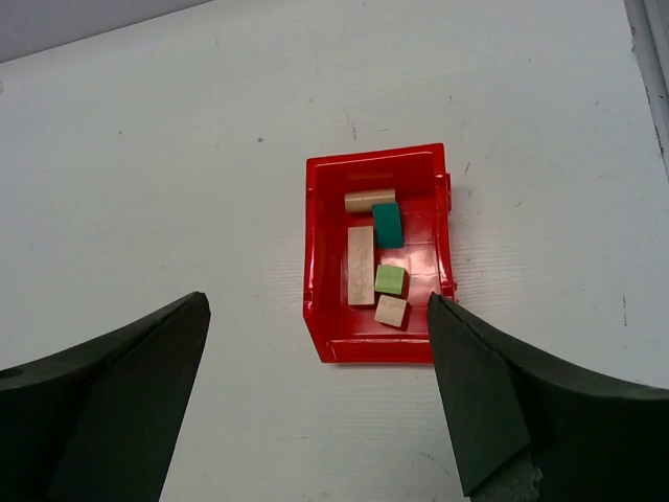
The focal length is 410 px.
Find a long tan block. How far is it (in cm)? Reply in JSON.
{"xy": [361, 265], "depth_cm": 38.4}
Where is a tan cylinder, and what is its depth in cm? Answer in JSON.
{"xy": [370, 200], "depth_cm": 39.5}
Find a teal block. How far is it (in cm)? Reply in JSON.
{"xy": [388, 225], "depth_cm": 39.1}
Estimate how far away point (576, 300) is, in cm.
35.4
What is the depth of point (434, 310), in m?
0.142
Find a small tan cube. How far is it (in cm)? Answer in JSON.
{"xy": [392, 311], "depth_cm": 36.9}
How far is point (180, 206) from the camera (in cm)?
48.9
